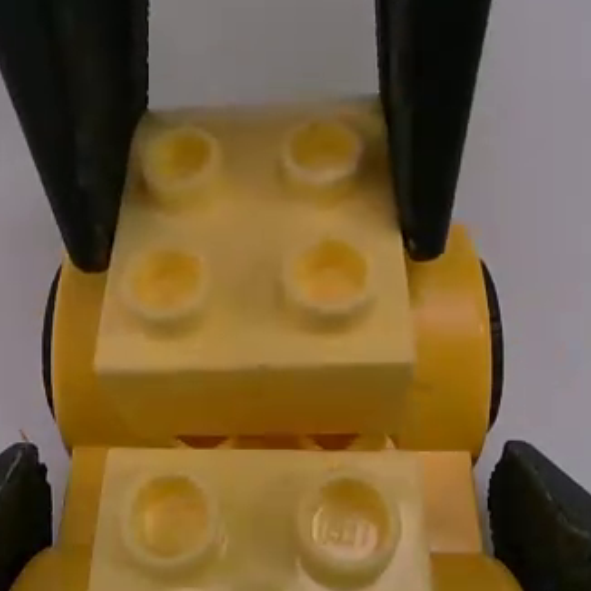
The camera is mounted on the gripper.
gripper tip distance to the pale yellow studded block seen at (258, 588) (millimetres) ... 33
